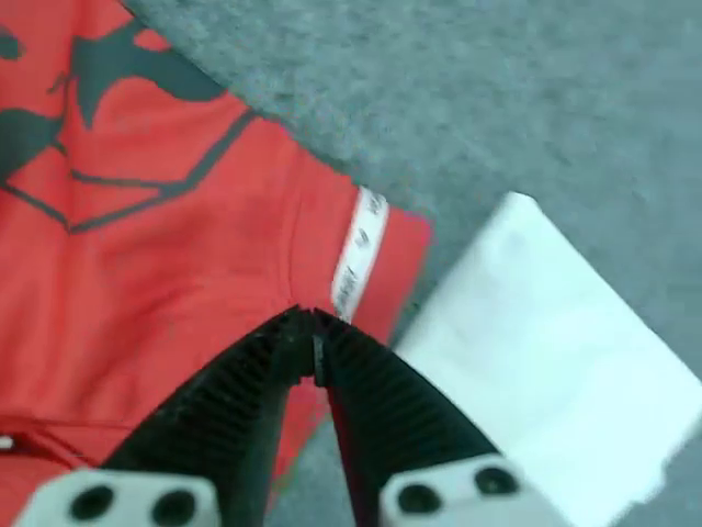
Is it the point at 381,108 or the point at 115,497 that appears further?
the point at 381,108

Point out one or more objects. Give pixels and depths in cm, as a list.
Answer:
- folded white shirt [548,361]: 24.8 cm
- red shirt [165,253]: 18.2 cm

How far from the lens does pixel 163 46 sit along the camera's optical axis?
180 millimetres

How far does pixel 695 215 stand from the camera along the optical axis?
29.6 cm

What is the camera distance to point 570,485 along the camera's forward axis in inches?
10.03

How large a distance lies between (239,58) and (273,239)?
0.230 feet

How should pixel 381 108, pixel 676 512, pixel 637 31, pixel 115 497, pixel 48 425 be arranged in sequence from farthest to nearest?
pixel 676 512 → pixel 637 31 → pixel 381 108 → pixel 48 425 → pixel 115 497

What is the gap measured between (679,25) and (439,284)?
0.205 meters

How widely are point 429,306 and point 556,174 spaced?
0.098 meters

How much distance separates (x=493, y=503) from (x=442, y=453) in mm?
13

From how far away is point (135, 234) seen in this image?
0.180 metres

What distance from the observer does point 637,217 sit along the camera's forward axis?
279mm

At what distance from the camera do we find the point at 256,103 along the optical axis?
0.195 metres

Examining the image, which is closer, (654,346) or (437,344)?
(437,344)

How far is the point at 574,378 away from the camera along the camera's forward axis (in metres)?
0.253

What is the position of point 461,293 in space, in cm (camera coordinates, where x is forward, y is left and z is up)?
(23.0, -5.4, -1.7)

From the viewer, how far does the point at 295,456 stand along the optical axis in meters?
0.221

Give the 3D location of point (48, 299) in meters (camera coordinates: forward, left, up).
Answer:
(0.175, 0.103, -0.015)
